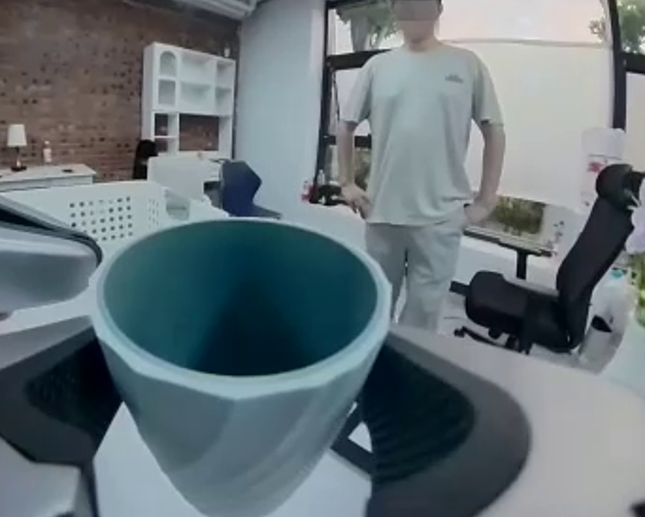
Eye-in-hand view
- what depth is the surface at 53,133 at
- 156.9 centimetres
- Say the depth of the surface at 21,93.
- 119.9 centimetres
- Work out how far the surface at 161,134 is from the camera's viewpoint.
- 232.6 centimetres
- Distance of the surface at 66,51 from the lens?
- 133.9 centimetres
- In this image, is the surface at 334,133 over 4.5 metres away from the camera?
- no
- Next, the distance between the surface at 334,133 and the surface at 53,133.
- 281.2 centimetres
